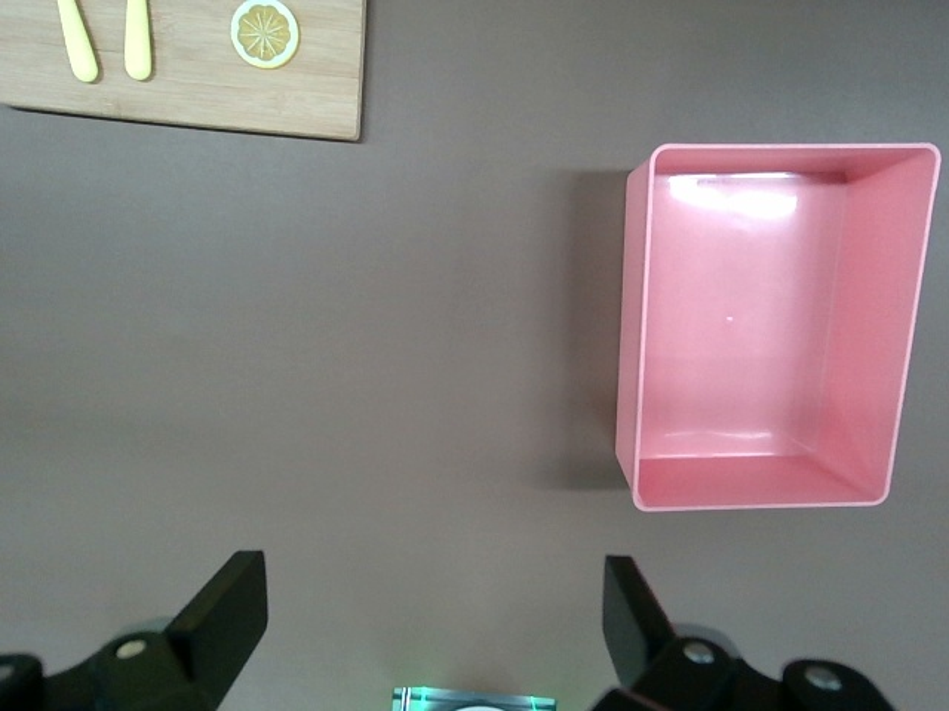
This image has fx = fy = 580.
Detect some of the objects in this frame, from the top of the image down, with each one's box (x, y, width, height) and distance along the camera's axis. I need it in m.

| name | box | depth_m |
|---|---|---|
| wooden cutting board | [0, 0, 366, 141] | 0.525 |
| lemon slice | [231, 0, 69, 70] | 0.517 |
| yellow knife | [58, 0, 41, 83] | 0.514 |
| yellow knife | [125, 0, 28, 81] | 0.510 |
| pink plastic bin | [617, 144, 323, 367] | 0.588 |

